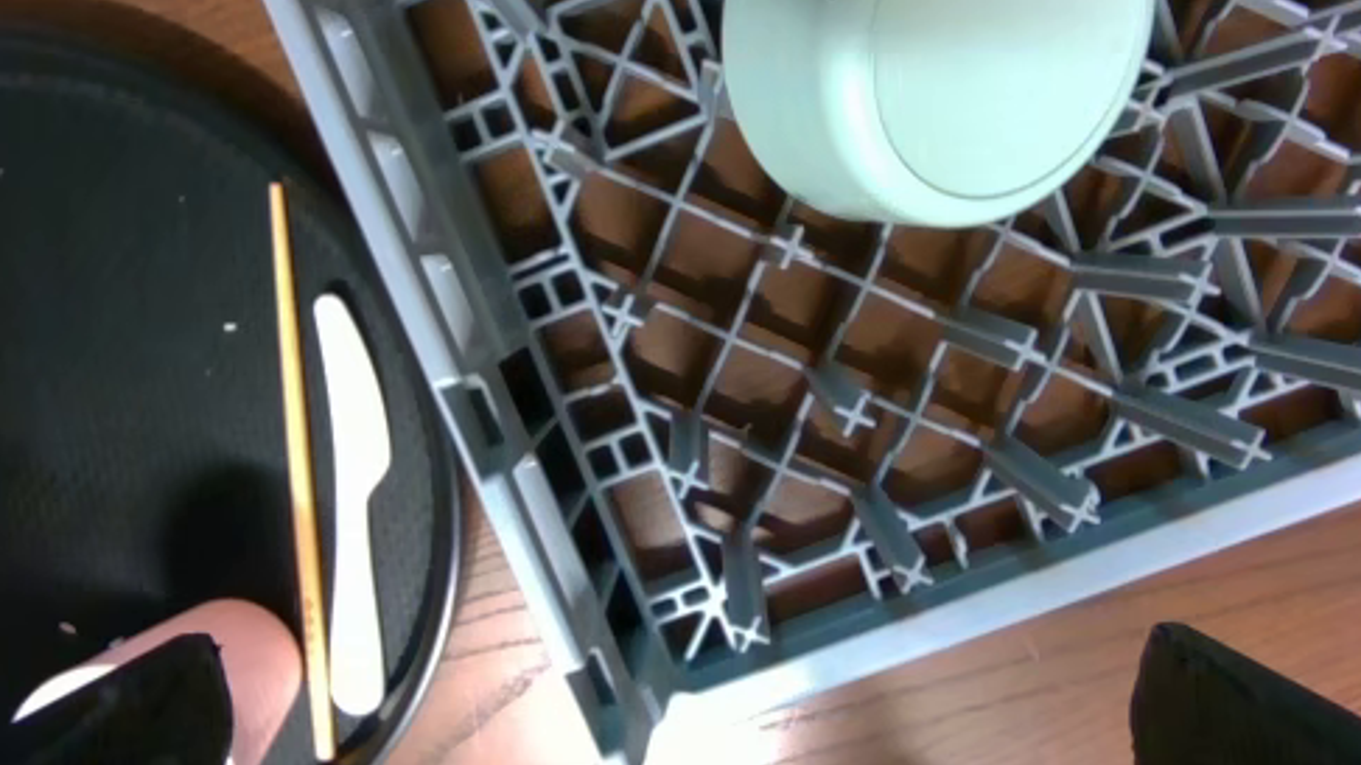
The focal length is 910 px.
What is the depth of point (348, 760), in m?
0.382
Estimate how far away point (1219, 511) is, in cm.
33.5
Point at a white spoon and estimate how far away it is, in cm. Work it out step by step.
Position in the image: (354, 390)
Endpoints: (349, 308), (367, 714)
Apparent size = sqrt((367 - 349)^2 + (714 - 308)^2) = 406 px
True size ≈ 17.0 cm
Distance from the camera = focal length * true size / apparent size = 910 * 17.0 / 406 = 38.1 cm
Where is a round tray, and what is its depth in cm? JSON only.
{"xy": [37, 388], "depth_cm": 36.7}
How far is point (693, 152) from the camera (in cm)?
33.6
